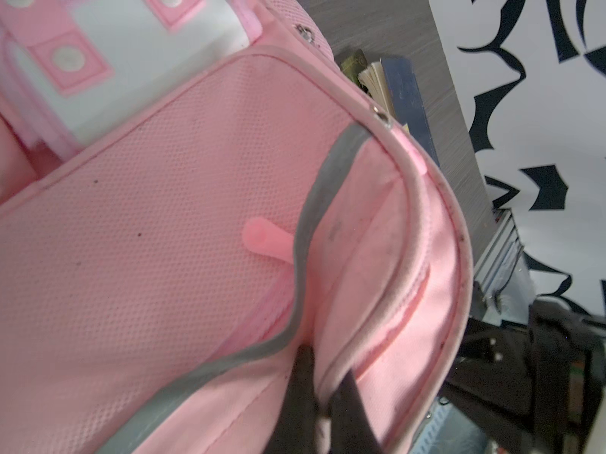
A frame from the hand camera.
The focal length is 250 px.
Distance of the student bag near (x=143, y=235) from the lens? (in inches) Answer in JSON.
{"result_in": 4.3}

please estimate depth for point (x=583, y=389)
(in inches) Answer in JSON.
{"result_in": 4.9}

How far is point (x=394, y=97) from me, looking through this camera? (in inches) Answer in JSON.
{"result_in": 12.6}

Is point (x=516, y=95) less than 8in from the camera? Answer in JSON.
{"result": false}

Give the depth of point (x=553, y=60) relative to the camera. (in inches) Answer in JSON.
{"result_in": 15.0}

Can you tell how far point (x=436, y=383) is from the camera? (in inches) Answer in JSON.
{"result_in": 3.4}

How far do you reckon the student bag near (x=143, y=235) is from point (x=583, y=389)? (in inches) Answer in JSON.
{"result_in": 8.8}

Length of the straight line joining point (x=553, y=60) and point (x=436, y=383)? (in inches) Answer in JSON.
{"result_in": 22.0}

